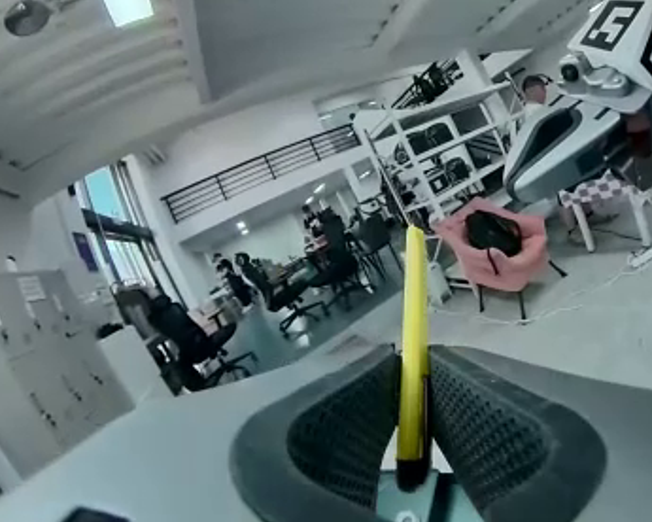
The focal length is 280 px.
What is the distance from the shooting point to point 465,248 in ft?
7.992

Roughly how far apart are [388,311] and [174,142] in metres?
9.338

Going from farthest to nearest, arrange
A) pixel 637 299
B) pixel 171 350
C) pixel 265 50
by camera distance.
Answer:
pixel 171 350
pixel 265 50
pixel 637 299

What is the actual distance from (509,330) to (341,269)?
242.0 centimetres

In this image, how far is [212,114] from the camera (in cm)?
298.9

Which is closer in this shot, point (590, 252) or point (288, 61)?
point (590, 252)

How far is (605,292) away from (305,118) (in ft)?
34.154

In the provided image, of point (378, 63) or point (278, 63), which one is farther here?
point (378, 63)

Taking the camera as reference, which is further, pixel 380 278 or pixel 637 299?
pixel 380 278

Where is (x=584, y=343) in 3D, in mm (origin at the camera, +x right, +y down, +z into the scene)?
(1700, 667, 1451)

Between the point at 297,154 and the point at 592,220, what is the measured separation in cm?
930.9

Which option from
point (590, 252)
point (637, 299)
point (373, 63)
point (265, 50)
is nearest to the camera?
point (637, 299)

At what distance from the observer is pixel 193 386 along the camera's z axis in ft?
13.228

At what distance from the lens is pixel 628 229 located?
6.462ft

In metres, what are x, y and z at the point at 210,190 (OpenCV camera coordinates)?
(-3.987, -2.275, 9.650)

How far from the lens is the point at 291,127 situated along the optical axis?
982.6cm

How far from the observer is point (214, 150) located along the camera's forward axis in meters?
9.409

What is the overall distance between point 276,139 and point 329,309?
7.628 metres

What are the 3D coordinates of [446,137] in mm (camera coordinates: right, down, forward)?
(1489, -1562, 3141)

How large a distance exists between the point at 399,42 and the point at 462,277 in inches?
131.61

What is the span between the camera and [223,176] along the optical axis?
963.0 centimetres

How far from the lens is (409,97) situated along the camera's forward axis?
8.484 m

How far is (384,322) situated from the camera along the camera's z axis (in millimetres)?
3450
